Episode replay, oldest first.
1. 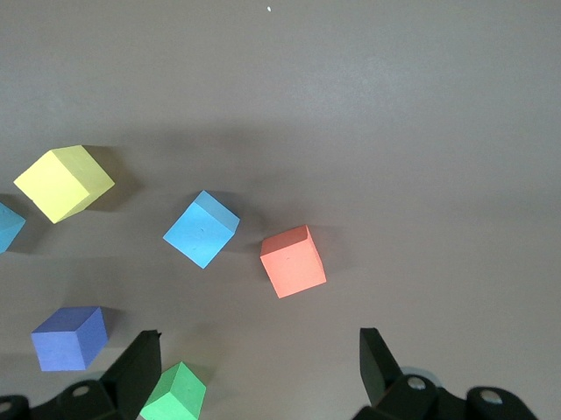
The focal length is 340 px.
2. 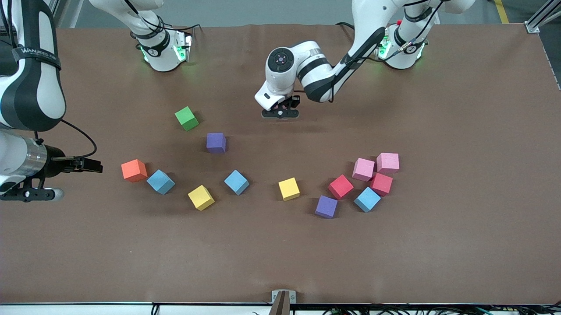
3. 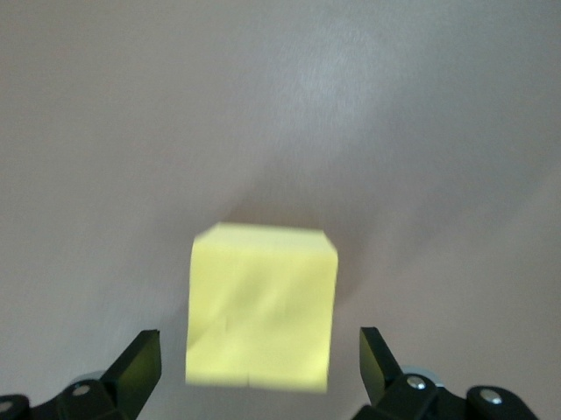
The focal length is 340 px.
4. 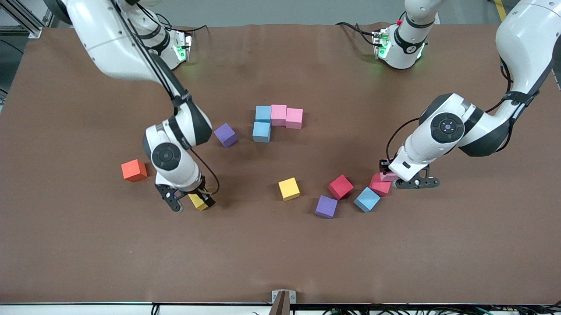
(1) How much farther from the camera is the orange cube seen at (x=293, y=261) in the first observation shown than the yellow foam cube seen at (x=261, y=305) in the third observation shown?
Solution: 10.3 inches
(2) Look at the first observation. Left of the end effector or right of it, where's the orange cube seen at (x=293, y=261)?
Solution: right
